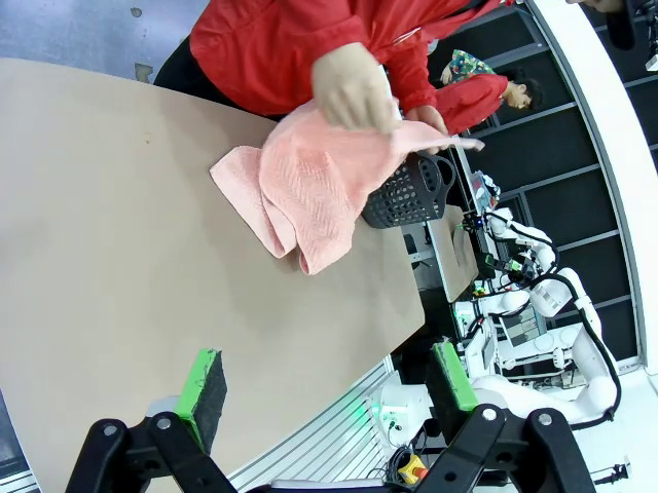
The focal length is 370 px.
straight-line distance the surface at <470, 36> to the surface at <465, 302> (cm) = 412
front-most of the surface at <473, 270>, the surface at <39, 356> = surface at <39, 356>
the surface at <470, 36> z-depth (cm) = 431
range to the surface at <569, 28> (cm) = 347
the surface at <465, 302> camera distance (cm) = 212
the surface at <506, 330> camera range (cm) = 288
